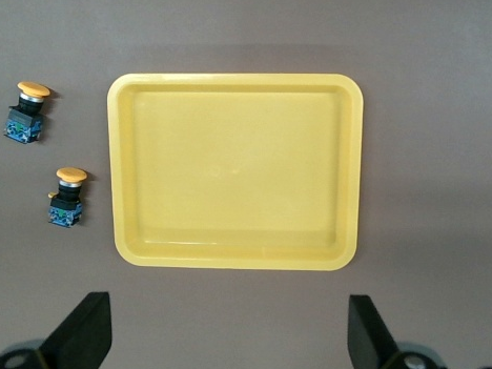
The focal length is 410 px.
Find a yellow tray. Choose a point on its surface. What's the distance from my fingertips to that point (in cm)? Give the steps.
Where the fingertips would meet: at (234, 305), depth ~ 16.4 cm
Yellow tray: at (238, 171), depth ~ 56.9 cm
Ahead = object depth - fingertip depth = 56.9 - 16.4 = 40.5 cm
Right of the fingertips ~ -2.1 cm
Down from the fingertips ~ -3.9 cm
Distance = sqrt(ahead**2 + right**2 + down**2) = sqrt(40.5**2 + (-2.1)**2 + (-3.9)**2) = 40.7 cm
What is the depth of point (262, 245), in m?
0.584
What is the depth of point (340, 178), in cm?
56.1
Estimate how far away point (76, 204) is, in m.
0.566
